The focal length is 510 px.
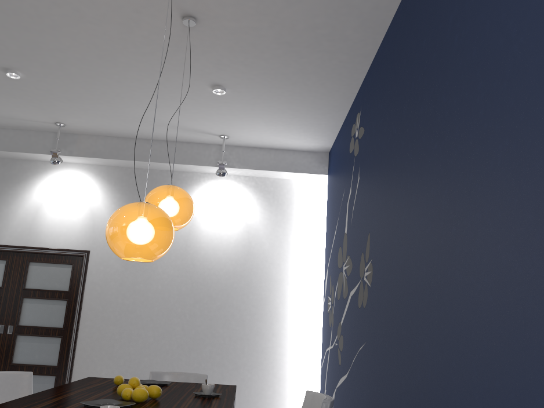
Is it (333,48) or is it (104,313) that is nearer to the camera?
(333,48)

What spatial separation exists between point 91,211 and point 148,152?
1.06 m

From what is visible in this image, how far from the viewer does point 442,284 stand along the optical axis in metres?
2.46

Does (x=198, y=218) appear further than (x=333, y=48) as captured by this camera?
Yes

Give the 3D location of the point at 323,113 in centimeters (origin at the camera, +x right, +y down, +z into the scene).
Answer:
(55, -97, 552)

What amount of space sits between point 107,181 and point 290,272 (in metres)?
2.69

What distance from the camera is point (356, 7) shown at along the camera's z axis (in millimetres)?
3705

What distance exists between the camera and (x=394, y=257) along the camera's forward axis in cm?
330

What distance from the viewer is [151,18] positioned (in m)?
3.99

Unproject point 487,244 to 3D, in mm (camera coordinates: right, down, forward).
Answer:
(846, 161, 2015)

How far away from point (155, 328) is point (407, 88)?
4467 mm

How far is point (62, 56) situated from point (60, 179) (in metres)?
2.48

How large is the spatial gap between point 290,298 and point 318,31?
11.7ft

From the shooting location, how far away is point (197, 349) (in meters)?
6.32

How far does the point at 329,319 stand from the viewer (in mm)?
5679

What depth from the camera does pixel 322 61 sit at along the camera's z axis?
4468 mm

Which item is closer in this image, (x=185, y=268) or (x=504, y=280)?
(x=504, y=280)

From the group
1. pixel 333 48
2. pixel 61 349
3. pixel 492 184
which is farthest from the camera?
pixel 61 349

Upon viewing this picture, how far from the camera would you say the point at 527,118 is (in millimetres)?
1786

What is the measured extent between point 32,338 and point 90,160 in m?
2.31

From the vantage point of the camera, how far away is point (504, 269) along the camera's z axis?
1.86 meters

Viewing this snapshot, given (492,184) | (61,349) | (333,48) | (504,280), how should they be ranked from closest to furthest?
1. (504,280)
2. (492,184)
3. (333,48)
4. (61,349)

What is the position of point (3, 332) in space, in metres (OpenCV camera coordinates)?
(-3.27, 1.58, 6.27)
